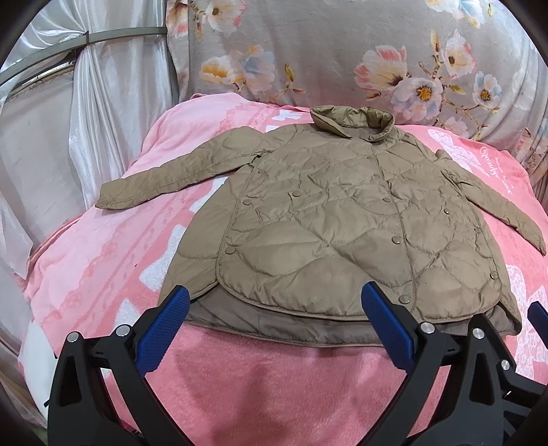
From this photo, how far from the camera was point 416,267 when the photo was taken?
199mm

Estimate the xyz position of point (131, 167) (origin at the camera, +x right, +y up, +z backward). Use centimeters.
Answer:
(-40.6, 15.6, -48.7)

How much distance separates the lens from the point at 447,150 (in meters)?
0.484

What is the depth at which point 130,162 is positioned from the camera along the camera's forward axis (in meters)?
0.522

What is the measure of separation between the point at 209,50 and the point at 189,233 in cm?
68.9

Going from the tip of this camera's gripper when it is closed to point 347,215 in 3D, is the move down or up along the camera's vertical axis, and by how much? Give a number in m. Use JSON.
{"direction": "up", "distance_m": 0.044}

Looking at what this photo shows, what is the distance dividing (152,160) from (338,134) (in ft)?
1.690

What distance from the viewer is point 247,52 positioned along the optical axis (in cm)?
54.4

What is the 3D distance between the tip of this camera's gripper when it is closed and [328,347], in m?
0.099

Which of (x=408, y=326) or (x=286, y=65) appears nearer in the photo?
(x=408, y=326)

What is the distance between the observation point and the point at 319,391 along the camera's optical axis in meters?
0.145

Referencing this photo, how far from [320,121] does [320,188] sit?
27.1cm

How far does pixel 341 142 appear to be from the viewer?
46.4 cm

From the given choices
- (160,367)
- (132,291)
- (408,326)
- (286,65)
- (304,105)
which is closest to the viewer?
(408,326)

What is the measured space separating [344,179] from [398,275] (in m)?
0.194

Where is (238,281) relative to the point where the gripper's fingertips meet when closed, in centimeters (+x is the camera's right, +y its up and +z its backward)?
(-3.6, -2.6, -7.8)

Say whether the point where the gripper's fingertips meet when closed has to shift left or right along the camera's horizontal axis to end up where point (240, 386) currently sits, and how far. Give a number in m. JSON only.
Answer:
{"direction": "left", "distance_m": 0.032}

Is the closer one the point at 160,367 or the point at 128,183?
the point at 160,367

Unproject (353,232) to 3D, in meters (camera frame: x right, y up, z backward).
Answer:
(0.098, -0.013, -0.246)

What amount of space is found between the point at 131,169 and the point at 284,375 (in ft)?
1.959

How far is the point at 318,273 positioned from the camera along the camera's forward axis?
7.87 inches

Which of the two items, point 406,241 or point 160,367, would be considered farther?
point 406,241

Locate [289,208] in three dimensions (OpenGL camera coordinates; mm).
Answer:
(23, 19, -299)

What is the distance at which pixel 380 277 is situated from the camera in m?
0.193

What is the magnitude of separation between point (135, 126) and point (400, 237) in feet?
2.393

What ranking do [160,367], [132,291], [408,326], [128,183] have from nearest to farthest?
[408,326] → [160,367] → [132,291] → [128,183]

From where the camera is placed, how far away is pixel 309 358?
0.173 m
